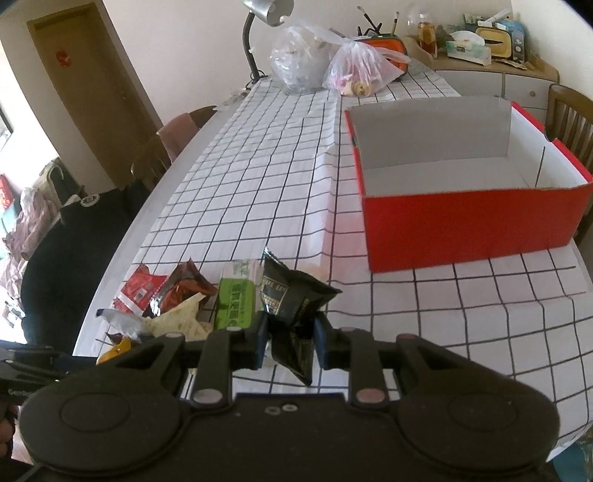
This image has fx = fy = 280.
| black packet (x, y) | [292, 296] |
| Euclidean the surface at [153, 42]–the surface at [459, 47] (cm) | 130 |
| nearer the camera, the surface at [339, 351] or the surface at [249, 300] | surface at [339, 351] |
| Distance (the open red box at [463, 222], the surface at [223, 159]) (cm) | 52 |
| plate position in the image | no plate visible |
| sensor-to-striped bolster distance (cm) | not visible |
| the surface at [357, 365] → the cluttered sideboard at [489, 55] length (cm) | 113 |
